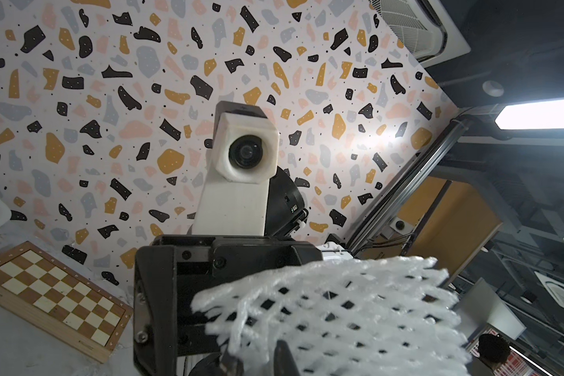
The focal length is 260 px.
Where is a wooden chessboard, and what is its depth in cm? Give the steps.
Location: (23, 279)
Edges: (32, 324), (66, 266)
Span in the image = sqrt((66 - 32)^2 + (324 - 266)^2) = 67 px
Actual span: about 11.3 cm
Distance from the camera = focal length * actual span / span in the image = 260 * 11.3 / 67 = 43.9 cm
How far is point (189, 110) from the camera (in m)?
0.65
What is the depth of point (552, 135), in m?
0.53
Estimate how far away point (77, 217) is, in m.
0.64
